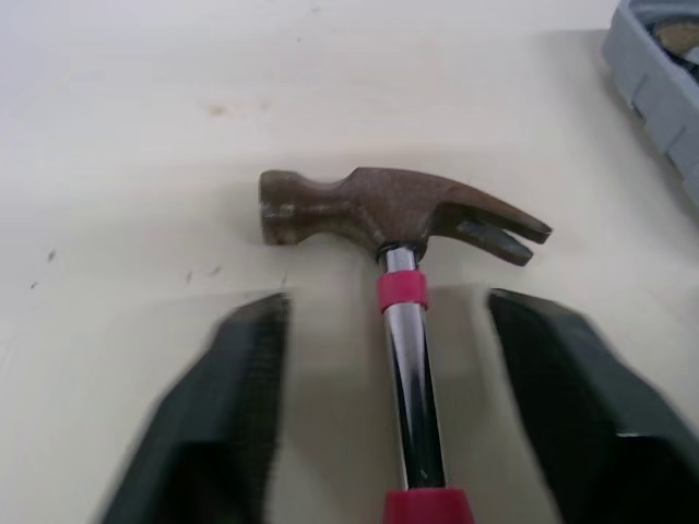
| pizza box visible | False |
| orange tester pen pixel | Not in view |
